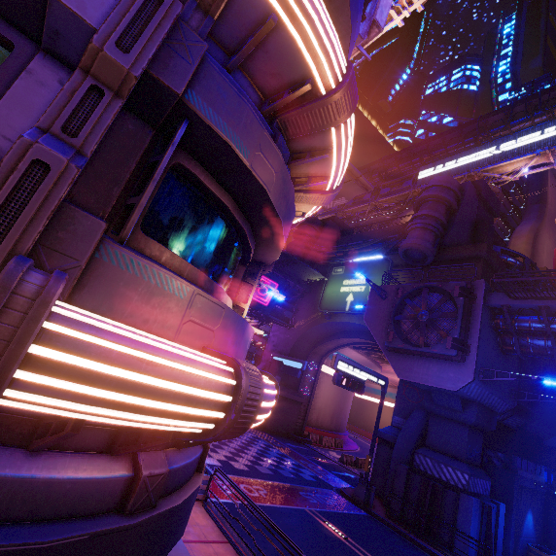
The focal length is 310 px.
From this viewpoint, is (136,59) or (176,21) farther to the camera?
(176,21)

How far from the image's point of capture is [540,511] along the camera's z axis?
2132 cm

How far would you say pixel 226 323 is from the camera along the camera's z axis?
13.1 ft

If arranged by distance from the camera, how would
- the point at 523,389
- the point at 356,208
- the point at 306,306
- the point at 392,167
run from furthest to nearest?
the point at 356,208
the point at 392,167
the point at 306,306
the point at 523,389

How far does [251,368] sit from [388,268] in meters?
27.1

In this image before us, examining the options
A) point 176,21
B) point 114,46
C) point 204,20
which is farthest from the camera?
point 204,20

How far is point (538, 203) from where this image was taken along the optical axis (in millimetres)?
47822

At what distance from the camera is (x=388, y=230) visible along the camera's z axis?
35387 millimetres

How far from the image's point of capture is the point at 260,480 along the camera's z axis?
53.9 ft

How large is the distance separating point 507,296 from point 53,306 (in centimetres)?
1995

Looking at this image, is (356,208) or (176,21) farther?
(356,208)

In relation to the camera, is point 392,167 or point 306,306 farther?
point 392,167

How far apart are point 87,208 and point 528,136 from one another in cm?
5257

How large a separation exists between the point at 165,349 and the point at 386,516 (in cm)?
2043

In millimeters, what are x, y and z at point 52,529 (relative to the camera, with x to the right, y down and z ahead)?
(-1890, 2096, 2578)

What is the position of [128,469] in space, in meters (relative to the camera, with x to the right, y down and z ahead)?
(-1.57, 2.01, 3.26)

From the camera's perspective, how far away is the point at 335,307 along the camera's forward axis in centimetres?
3135

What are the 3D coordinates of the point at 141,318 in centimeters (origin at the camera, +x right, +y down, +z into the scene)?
(-131, 38, 292)

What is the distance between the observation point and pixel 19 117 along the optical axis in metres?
2.69

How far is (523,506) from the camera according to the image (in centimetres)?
1964

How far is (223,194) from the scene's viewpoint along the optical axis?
171 inches

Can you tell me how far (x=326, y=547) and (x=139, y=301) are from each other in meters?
13.5

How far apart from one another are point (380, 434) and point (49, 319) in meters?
24.8
